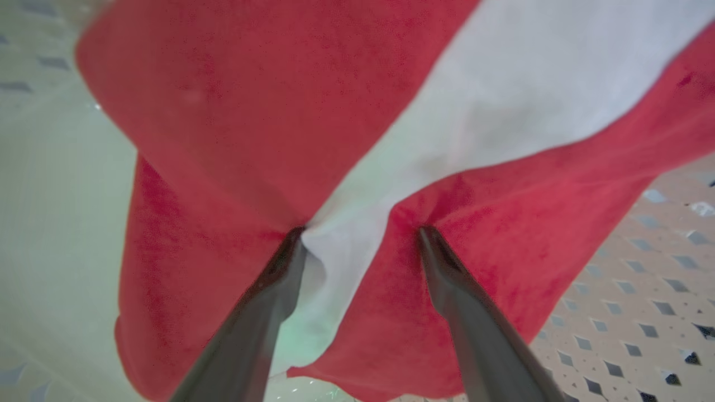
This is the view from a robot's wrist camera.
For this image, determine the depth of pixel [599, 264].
about 4.7 in
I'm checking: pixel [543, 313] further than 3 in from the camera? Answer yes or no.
yes
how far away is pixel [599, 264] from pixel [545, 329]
about 1.7 in
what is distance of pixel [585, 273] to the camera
about 4.9 in
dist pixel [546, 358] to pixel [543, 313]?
about 0.9 in
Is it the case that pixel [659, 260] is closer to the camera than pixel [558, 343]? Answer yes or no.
yes
